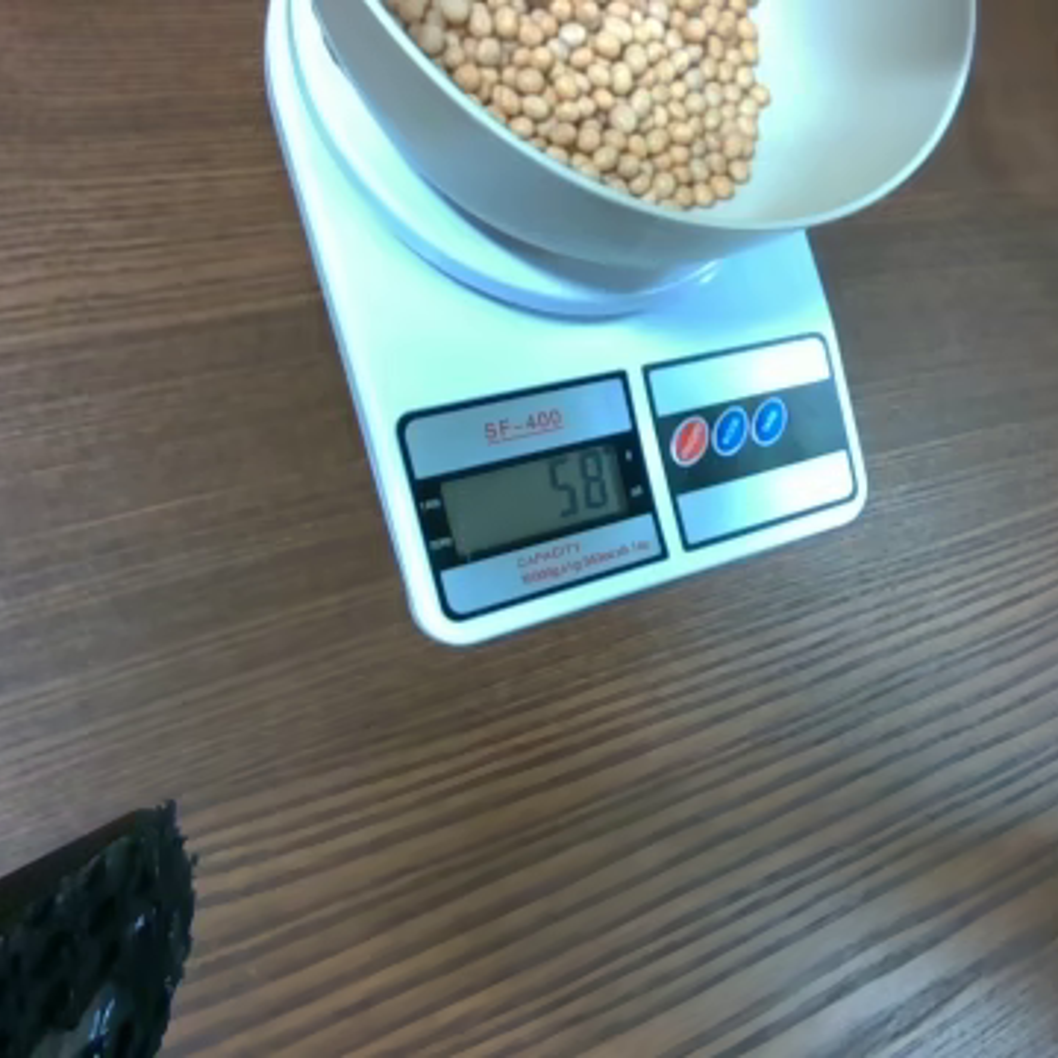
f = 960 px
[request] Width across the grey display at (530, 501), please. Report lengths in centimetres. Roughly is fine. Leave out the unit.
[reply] 2
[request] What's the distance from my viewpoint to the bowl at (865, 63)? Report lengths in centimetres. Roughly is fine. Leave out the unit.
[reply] 26
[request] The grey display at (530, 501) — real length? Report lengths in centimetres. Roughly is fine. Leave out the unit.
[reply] 5
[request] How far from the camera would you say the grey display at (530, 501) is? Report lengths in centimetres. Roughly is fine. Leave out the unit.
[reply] 26
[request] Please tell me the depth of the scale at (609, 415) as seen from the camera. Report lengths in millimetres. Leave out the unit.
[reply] 270
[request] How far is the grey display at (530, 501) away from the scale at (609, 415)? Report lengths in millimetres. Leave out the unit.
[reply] 34
